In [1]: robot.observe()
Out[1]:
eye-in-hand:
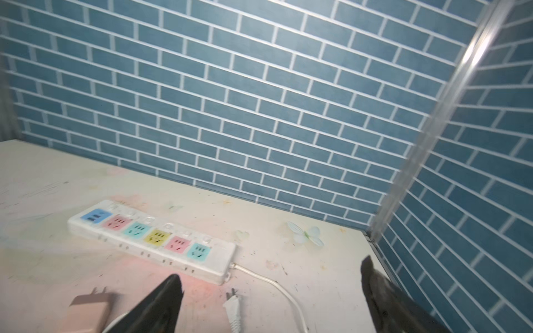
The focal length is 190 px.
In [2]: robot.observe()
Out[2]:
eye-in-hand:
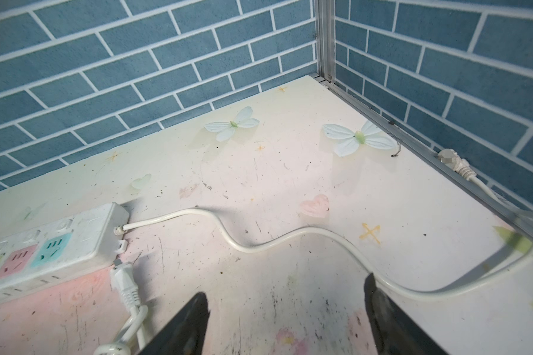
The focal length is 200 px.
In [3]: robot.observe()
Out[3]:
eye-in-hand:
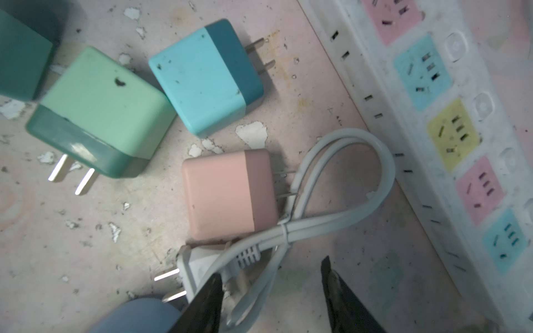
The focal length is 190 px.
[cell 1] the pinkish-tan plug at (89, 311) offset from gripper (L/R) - Left: 9.4 inches.
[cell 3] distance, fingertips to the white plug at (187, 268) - 1.8 inches.
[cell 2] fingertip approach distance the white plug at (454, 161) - 8.2 inches.
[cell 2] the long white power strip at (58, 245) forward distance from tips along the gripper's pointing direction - 4.7 inches.
